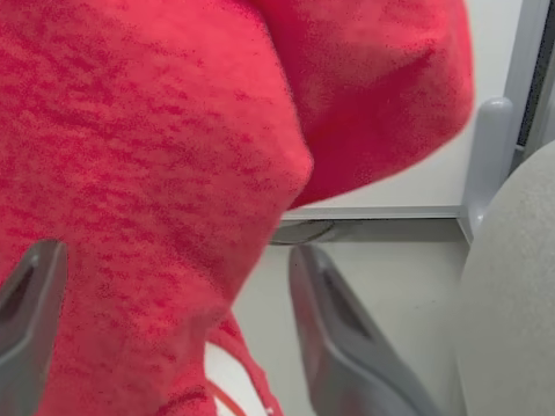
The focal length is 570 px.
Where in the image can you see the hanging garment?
[94,108]

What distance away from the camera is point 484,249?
0.509m

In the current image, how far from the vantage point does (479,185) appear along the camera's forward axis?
0.826 metres

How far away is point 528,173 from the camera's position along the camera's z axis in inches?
19.20

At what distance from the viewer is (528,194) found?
46.5 cm

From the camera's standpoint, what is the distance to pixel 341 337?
0.082 meters

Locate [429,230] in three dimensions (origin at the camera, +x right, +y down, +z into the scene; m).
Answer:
(0.233, 0.035, 0.937)

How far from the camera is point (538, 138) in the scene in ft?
2.572

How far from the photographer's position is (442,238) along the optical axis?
36.13 inches

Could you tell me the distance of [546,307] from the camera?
15.27 inches
